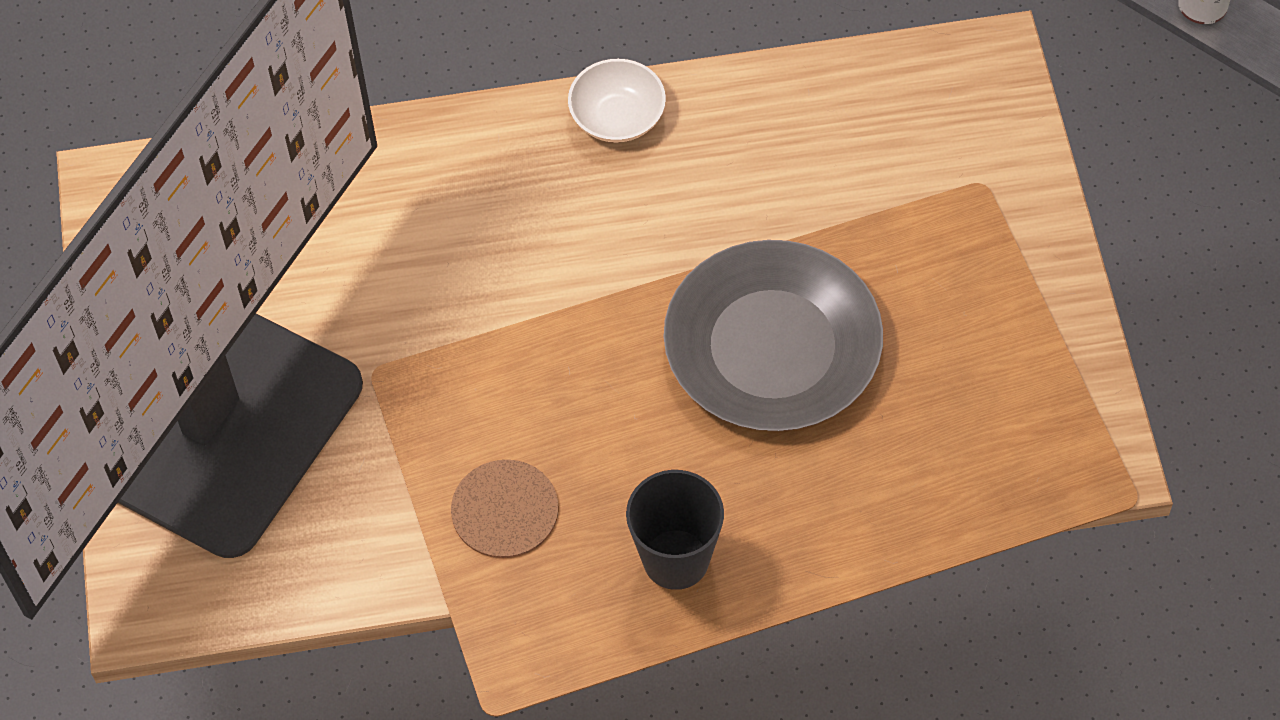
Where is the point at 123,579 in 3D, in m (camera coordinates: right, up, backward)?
(-0.453, -0.193, -2.351)

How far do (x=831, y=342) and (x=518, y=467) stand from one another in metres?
0.309

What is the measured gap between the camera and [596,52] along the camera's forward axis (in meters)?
3.564

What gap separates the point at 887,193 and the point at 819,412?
25.6 centimetres

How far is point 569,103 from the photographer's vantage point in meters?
2.552

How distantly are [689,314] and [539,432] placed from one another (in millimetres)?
177

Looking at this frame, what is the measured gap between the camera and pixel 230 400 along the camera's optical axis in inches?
94.80

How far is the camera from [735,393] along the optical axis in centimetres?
241.7

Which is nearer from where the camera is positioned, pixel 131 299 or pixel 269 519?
pixel 131 299

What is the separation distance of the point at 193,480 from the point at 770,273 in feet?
1.830

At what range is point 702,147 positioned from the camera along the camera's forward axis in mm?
2557

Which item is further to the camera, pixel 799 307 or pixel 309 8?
pixel 799 307

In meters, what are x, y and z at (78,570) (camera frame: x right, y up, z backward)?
(-0.673, -0.252, -3.213)

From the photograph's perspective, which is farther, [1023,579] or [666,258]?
[1023,579]

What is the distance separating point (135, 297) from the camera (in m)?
2.120

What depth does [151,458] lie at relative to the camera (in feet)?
7.864

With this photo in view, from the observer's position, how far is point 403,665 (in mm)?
3145
